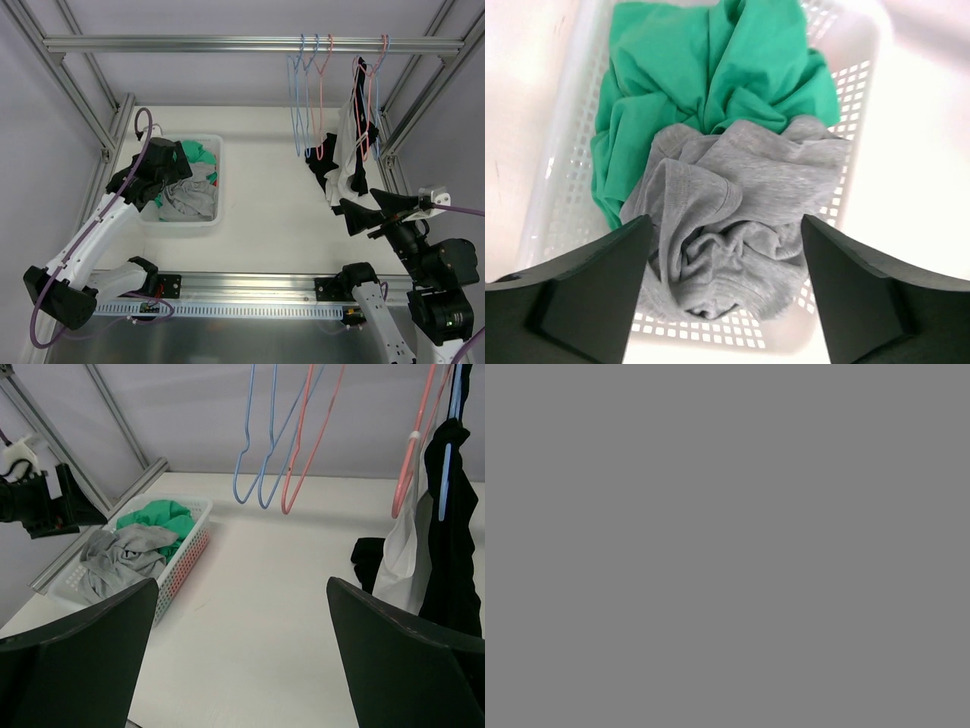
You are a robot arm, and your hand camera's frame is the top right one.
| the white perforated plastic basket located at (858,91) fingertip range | 21.4 centimeters. |
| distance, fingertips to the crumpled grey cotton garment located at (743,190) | 5.2 centimeters. |
